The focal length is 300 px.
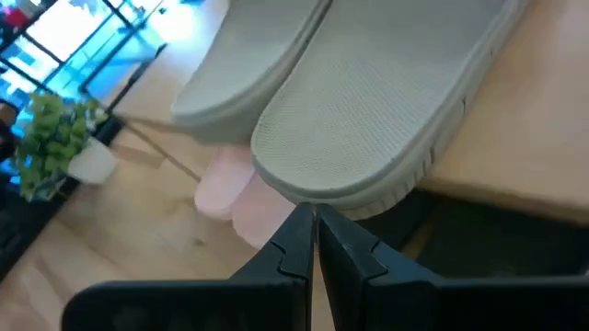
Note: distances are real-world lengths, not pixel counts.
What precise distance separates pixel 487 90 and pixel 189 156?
40.0cm

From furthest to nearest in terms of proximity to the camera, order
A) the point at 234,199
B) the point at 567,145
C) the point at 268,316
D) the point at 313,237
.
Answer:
1. the point at 234,199
2. the point at 567,145
3. the point at 313,237
4. the point at 268,316

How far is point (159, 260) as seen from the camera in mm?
359

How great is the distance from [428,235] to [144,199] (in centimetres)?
38.7

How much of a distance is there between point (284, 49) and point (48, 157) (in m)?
0.474

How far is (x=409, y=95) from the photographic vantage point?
10.9 cm

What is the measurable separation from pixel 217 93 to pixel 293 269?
0.121 meters

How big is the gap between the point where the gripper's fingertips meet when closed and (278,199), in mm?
187

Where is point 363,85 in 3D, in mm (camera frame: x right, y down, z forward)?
(28, -32, 121)

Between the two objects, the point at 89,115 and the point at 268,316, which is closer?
the point at 268,316

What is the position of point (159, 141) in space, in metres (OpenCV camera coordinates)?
(-0.230, -0.041, 0.510)

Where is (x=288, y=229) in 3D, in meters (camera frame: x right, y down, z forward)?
(-0.002, 0.017, 0.081)

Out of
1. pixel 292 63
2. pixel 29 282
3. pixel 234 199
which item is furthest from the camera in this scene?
pixel 29 282

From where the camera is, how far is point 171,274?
0.339 metres

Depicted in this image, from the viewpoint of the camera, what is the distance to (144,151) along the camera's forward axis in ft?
1.690

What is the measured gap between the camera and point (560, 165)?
0.102m

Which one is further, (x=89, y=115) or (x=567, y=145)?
(x=89, y=115)

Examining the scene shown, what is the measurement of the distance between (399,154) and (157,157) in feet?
1.516

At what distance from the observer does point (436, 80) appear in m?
0.108

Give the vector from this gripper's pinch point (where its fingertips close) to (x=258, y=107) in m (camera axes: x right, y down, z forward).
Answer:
(-0.029, -0.048, 0.041)

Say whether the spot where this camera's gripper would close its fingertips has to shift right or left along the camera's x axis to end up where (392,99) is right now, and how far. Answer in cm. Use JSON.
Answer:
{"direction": "right", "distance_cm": 2.6}

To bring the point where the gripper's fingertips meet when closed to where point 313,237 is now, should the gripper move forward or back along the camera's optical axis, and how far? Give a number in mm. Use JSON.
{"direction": "back", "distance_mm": 30}

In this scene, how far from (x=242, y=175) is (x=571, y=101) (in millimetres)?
280

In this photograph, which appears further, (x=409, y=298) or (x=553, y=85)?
(x=553, y=85)

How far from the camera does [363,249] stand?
71 mm

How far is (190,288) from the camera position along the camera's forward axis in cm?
3.4

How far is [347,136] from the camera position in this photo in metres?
0.112
